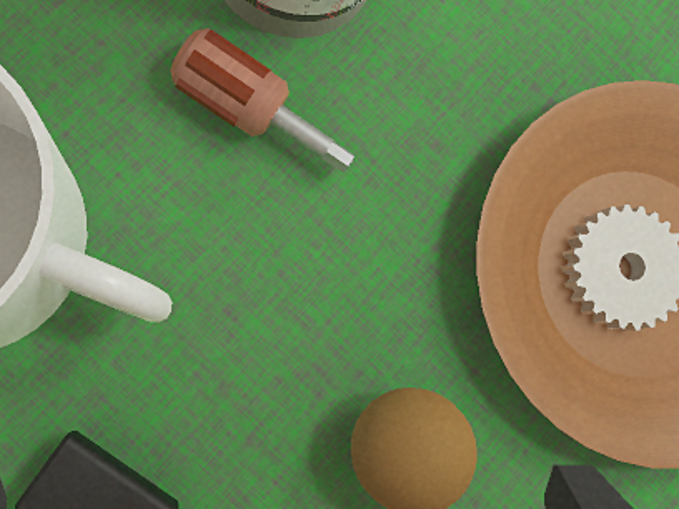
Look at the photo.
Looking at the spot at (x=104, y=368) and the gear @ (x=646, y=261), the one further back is the gear @ (x=646, y=261).
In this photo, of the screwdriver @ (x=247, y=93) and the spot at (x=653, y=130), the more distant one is the spot at (x=653, y=130).
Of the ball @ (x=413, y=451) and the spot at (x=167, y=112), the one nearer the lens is the ball @ (x=413, y=451).
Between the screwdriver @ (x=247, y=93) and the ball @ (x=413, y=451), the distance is 13.3 centimeters.
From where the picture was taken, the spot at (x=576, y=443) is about 29.1 centimeters away.
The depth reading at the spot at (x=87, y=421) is 24.9 centimeters.
